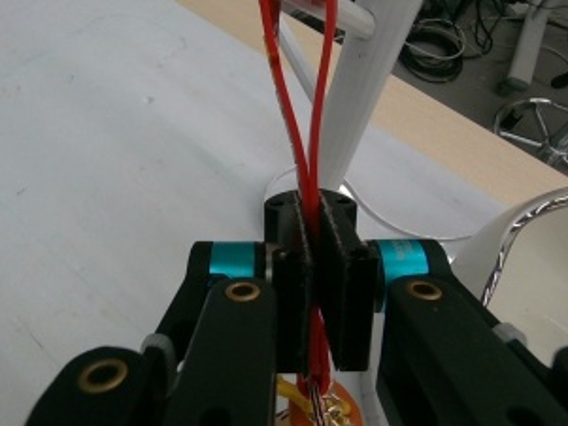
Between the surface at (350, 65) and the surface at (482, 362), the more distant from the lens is the surface at (350, 65).
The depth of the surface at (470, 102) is 129.4 centimetres.
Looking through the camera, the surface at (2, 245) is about 21.3 centimetres away.
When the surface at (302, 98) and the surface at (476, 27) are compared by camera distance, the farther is the surface at (476, 27).
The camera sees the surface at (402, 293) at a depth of 7.1 centimetres.
